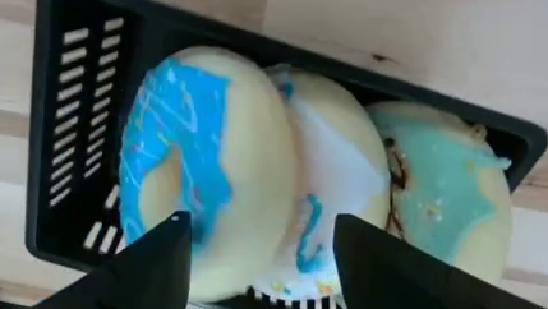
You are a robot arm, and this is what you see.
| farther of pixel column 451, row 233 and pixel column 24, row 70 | Pixel column 24, row 70. |
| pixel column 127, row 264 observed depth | 71 millimeters. |
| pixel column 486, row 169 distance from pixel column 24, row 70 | 189 millimeters. |
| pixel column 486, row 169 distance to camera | 135 millimeters. |
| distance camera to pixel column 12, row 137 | 195 millimeters. |
